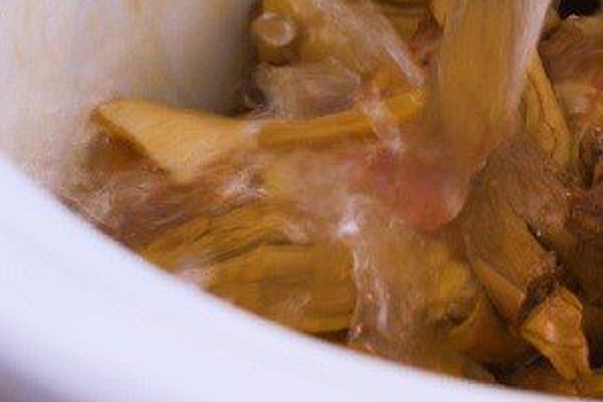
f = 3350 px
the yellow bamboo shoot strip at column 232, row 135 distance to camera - 18.1 in
